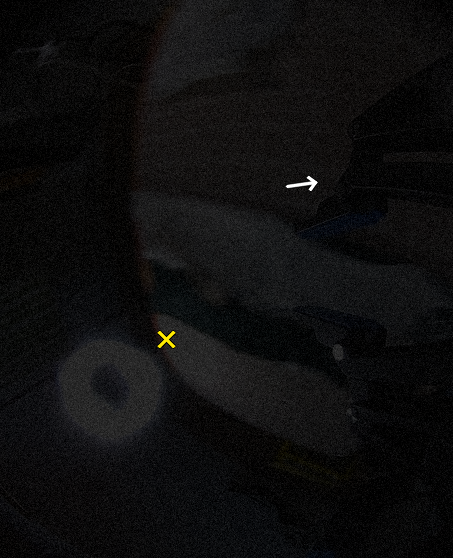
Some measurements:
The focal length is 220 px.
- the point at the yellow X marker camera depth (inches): 22.5
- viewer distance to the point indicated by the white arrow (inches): 8.4
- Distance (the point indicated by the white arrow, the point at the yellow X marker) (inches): 21.5
